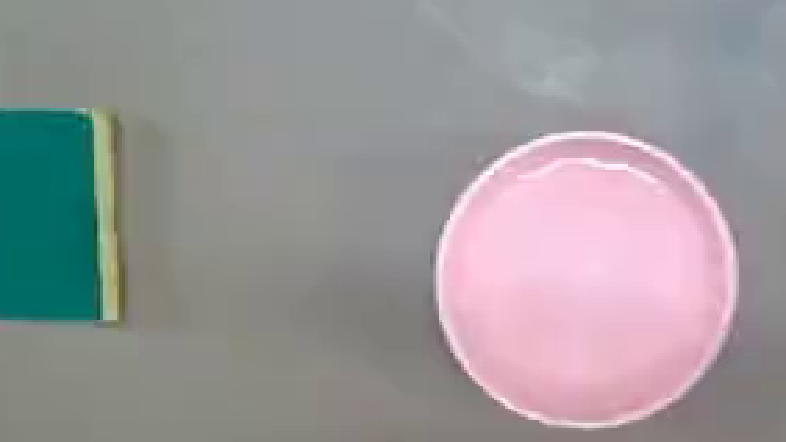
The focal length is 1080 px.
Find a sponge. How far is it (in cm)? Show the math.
Position in the image: (34, 165)
Edge pixels: (32, 110), (39, 318)
Apparent size = sqrt((39 - 32)^2 + (318 - 110)^2) = 208 px
Actual size ≈ 10.0 cm
Distance = focal length * actual size / apparent size = 1080 * 10.0 / 208 = 51.9 cm
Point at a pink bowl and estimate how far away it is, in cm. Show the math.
Position in the image: (584, 262)
Edge pixels: (437, 279), (737, 279)
Apparent size = 737 - 437 = 300 px
Actual size ≈ 13.6 cm
Distance = focal length * actual size / apparent size = 1080 * 13.6 / 300 = 49.0 cm
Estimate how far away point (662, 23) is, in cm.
50.9
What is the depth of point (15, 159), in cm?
50.9
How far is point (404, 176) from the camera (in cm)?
52.7
